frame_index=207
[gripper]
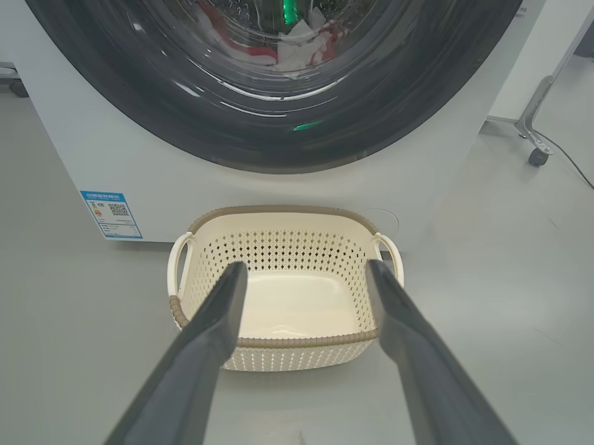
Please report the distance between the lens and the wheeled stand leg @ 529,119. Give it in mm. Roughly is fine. 918
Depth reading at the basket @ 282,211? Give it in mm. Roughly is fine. 448
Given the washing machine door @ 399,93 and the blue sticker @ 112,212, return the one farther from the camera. blue sticker
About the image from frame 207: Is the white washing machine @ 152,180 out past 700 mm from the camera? no
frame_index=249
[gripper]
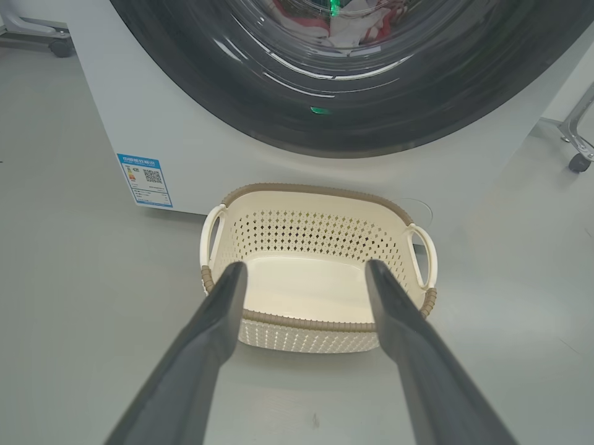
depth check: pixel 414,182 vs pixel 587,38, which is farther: pixel 414,182
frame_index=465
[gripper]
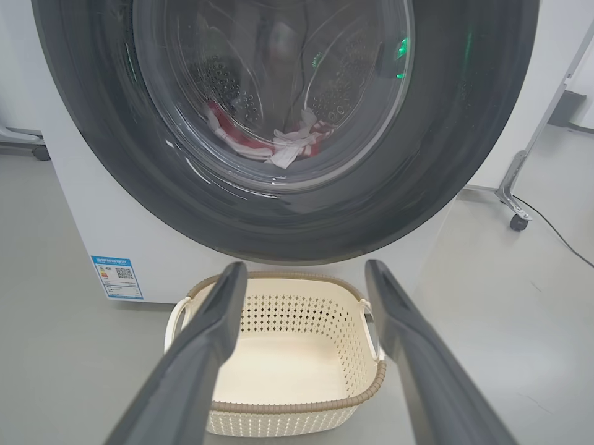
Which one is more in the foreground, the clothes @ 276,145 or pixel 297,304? clothes @ 276,145
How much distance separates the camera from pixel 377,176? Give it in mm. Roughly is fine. 381
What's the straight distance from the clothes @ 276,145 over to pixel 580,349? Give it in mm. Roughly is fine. 752
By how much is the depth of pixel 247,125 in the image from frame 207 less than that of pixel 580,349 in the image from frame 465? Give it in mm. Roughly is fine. 247
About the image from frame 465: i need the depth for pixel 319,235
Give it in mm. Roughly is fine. 378
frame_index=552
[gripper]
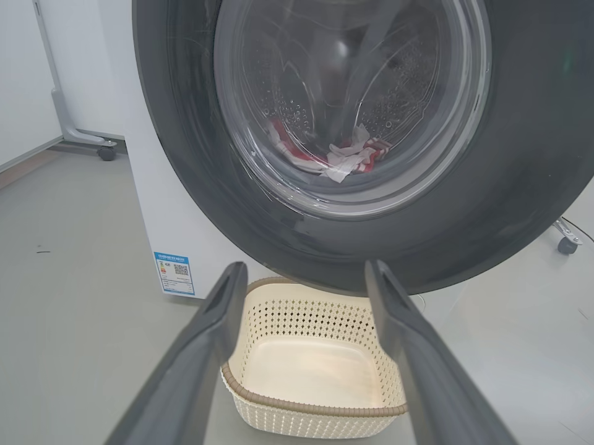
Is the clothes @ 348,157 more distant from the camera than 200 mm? yes
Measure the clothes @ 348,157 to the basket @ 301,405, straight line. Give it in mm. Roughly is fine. 324
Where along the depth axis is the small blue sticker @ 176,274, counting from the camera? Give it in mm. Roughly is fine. 528
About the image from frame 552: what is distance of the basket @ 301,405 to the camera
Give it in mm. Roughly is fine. 315
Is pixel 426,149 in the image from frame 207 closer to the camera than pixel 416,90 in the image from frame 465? no
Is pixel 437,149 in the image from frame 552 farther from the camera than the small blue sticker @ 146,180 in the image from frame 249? no
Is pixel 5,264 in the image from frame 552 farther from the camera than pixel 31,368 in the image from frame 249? yes
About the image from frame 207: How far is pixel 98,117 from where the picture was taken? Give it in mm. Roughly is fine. 352
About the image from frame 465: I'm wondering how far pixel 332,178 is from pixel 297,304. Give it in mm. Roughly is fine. 225
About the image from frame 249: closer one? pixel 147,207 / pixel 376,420 pixel 376,420
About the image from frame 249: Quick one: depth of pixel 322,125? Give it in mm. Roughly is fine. 346
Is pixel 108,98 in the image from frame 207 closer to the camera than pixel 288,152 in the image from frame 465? yes
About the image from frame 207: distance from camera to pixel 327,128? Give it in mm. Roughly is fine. 351
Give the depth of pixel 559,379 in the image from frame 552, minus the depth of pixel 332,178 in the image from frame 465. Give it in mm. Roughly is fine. 135
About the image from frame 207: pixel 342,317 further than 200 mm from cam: yes
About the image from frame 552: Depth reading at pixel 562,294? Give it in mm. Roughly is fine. 727
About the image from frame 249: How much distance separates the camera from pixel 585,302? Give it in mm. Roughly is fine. 551
